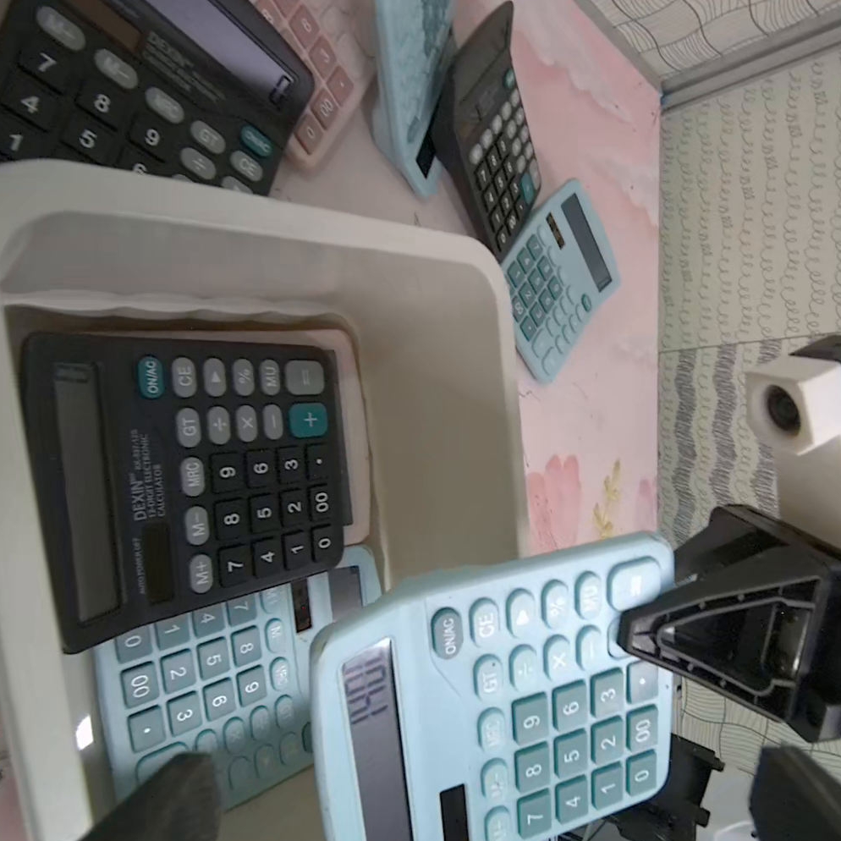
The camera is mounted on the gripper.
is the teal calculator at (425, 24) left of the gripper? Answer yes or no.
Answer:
yes
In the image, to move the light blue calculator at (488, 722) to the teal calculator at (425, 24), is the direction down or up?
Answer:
up
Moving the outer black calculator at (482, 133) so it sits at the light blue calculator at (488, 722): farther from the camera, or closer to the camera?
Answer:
closer
